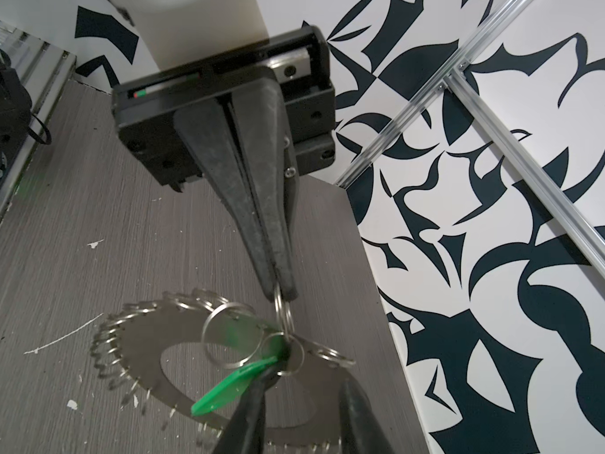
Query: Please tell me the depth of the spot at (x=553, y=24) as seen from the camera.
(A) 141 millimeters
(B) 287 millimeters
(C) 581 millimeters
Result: C
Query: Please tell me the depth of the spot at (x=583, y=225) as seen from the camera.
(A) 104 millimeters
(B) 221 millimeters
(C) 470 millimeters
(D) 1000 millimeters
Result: C
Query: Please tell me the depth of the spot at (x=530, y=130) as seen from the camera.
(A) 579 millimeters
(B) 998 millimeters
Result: A
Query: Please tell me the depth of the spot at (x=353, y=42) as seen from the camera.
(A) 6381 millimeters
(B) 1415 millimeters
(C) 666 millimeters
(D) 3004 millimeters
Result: C
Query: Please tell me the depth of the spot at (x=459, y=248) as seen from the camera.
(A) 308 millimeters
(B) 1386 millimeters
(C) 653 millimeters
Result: C
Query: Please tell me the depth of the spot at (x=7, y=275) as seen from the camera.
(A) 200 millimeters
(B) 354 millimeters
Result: B
